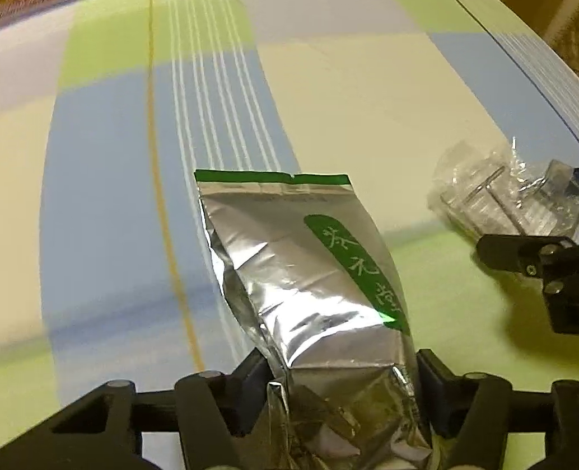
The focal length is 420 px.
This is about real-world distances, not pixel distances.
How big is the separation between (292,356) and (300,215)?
0.05 metres

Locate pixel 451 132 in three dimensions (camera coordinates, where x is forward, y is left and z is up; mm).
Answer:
(245, -101, 66)

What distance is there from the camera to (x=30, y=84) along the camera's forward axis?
24.7 centimetres

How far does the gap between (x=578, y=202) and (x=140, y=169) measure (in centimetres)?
23.5

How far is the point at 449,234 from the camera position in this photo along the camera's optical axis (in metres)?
0.21

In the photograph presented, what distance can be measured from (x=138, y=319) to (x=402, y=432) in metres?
0.12

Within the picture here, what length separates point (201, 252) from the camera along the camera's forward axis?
19.1 cm

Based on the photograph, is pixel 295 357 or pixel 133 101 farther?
pixel 133 101

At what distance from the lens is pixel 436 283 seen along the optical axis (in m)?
0.19

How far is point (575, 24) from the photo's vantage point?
0.59 metres

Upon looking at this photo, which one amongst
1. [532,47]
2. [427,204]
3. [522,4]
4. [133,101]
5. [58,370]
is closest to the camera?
[58,370]

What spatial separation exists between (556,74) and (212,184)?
1.110ft

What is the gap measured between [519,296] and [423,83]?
0.16m

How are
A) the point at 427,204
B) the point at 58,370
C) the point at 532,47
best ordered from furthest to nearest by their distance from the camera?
the point at 532,47 > the point at 427,204 > the point at 58,370

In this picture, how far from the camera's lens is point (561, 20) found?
2.154 feet

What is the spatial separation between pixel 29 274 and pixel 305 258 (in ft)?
0.47

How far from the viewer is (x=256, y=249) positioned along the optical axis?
0.13 metres

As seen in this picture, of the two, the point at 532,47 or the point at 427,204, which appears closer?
the point at 427,204

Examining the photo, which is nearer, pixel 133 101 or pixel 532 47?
pixel 133 101

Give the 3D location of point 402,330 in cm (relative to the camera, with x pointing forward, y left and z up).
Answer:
(12.0, -3.4, -2.9)

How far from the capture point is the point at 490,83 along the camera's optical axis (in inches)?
10.99

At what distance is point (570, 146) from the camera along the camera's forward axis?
0.25 meters

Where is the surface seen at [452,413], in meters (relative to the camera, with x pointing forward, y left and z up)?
(0.094, -0.041, -0.046)
